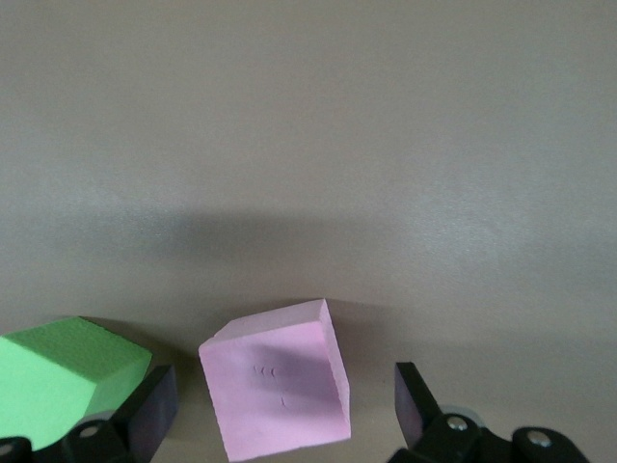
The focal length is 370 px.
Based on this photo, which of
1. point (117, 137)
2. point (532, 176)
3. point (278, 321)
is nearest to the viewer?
point (278, 321)

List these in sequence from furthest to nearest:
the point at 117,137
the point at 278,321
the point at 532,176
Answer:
the point at 117,137, the point at 532,176, the point at 278,321

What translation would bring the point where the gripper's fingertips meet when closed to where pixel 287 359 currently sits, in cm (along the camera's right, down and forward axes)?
(0.0, 0.1, 1.5)

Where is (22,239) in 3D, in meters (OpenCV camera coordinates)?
(-0.201, 0.005, 0.257)

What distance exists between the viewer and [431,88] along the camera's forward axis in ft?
0.754

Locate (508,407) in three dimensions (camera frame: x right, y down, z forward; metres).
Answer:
(0.122, 0.107, 0.227)

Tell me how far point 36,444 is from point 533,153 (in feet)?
1.049

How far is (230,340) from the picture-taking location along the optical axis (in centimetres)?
18.4

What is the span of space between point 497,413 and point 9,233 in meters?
0.346

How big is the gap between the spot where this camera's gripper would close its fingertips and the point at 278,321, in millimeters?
37

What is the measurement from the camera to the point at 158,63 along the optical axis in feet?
0.808

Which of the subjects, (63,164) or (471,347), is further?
(63,164)

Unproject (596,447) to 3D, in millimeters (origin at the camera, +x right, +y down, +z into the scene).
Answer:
(171, 129, 223)

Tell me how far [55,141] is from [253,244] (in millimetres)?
156

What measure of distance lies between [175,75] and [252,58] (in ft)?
0.171

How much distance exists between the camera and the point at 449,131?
0.229m

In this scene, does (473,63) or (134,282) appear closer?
(473,63)

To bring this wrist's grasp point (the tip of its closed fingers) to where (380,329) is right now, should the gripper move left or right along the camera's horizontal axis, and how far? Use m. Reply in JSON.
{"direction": "right", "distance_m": 0.055}

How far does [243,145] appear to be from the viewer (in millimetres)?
241

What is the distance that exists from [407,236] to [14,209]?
26.8 cm

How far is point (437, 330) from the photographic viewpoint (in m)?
0.231

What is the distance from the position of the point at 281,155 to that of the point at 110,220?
0.409 ft

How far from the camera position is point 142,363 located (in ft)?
0.783

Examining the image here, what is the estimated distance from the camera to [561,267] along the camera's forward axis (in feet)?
0.734

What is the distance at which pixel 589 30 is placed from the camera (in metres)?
0.221

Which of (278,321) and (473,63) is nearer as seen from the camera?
(278,321)

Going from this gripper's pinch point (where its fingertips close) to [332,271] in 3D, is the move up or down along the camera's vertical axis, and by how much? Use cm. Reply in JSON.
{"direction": "up", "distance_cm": 3.5}
